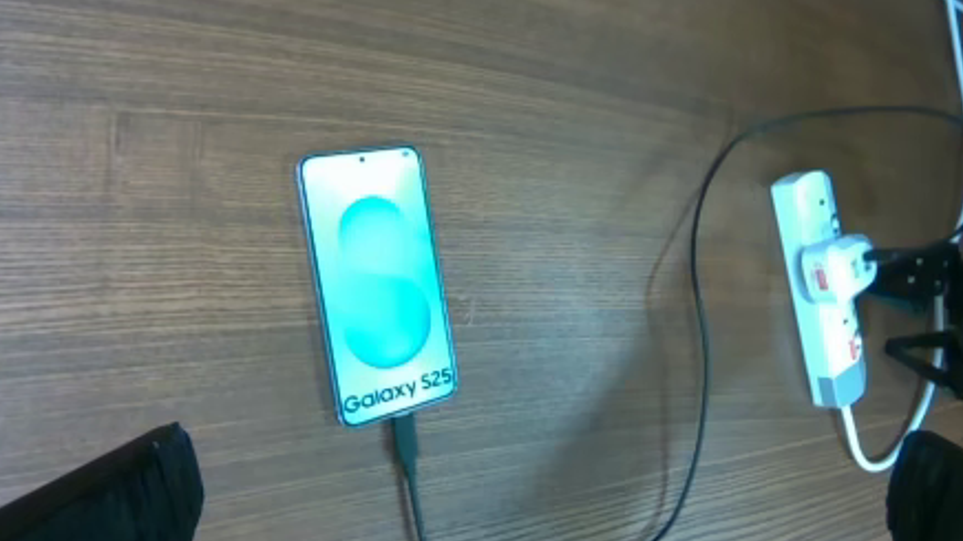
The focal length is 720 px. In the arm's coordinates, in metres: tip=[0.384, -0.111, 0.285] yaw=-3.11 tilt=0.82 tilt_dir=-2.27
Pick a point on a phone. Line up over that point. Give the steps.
Phone: at (374, 263)
Where the gripper would land: (185, 342)
Gap right in the picture ≈ 0.088 m
Gap up in the picture ≈ 0.040 m
Picture right, in the arm's axes = (cos(yaw), sin(yaw)) = (cos(-3.11), sin(-3.11)) = (-1.000, -0.032)
Picture up, in the arm's axes = (-sin(yaw), cos(yaw)) = (0.032, -1.000)
Move = gap right · picture right + gap up · picture up = 0.088 · (-1.000, -0.032) + 0.040 · (0.032, -1.000) = (-0.087, -0.043) m
New position = tip + move = (0.384, -0.111) + (-0.087, -0.043) = (0.297, -0.154) m
Length of the move = √((-0.087)² + (-0.043)²) = 0.097 m
Lined up already (within 0.02 m)? 0.097 ≥ 0.02, so no
